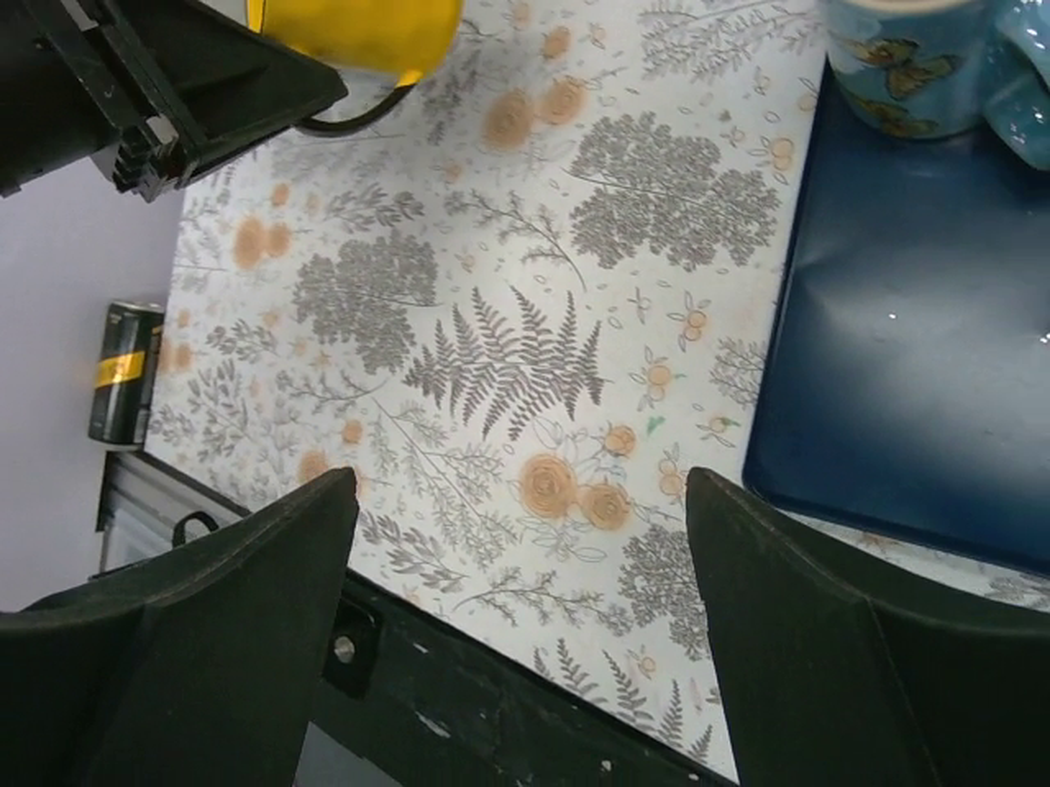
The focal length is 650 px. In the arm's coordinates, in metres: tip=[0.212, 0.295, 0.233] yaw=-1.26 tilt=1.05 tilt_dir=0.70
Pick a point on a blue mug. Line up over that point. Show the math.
Blue mug: at (927, 69)
Going straight down, the gripper lands at: (758, 458)
Offset right in the picture ≈ 0.081 m
Offset up in the picture ≈ 0.145 m
Picture right, in the arm's axes = (cos(yaw), sin(yaw)) = (cos(-1.26), sin(-1.26)) = (0.306, -0.952)
Picture up, in the arm's axes = (-sin(yaw), cos(yaw)) = (0.952, 0.306)
Move = offset right · picture right + offset up · picture up = 0.081 · (0.306, -0.952) + 0.145 · (0.952, 0.306) = (0.163, -0.033) m
Goal = tip + move = (0.212, 0.295) + (0.163, -0.033) = (0.375, 0.262) m
Distance to move = √(0.163² + (-0.033)²) = 0.166 m
Lined up before the move (within 0.02 m)? 0.166 ≥ 0.02, so no
